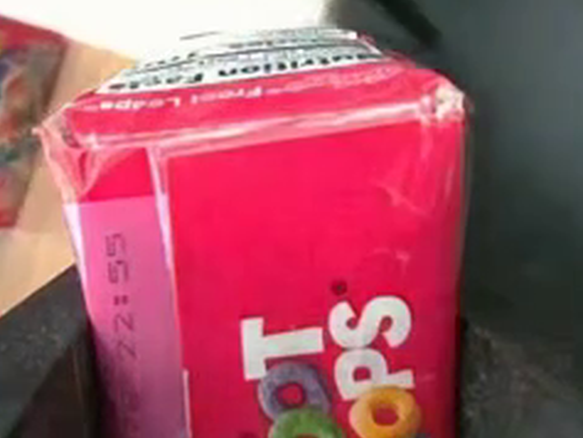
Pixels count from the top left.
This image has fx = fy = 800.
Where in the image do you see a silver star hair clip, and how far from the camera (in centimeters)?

I don't see a silver star hair clip.

How far off is the held box seen at (284, 340) from whoever took this picture? Reply in plain English.

Along the camera's viewing axis, the held box seen at (284, 340) is 8.2 centimeters out.

Estimate the distance that separates the surface at (28, 318) and the surface at (261, 318). Reply in plain English.

The direct distance between the surface at (28, 318) and the surface at (261, 318) works out to 2.4 centimeters.

